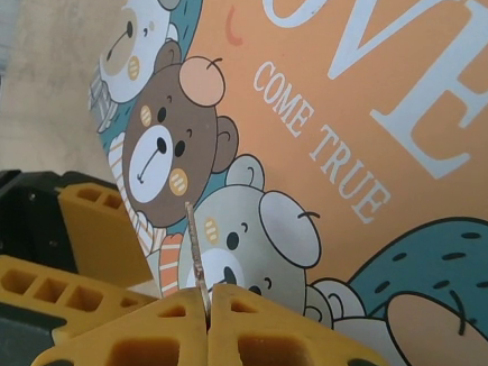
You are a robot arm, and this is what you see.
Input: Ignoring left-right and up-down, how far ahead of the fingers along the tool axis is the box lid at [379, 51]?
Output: 0.5 inches
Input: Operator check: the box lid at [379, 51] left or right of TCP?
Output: right
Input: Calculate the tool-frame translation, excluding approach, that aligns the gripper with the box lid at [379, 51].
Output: right: 1.2 inches / up: 2.1 inches
